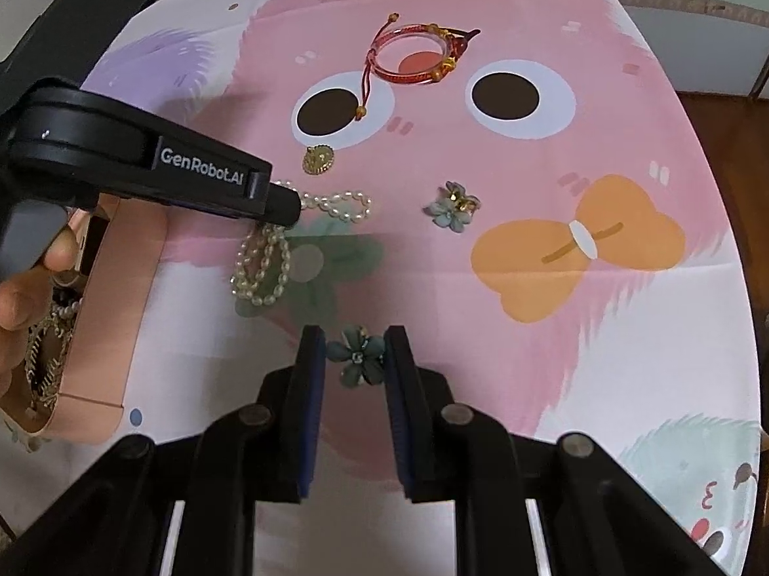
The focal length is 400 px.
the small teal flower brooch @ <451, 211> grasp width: 0.02 m
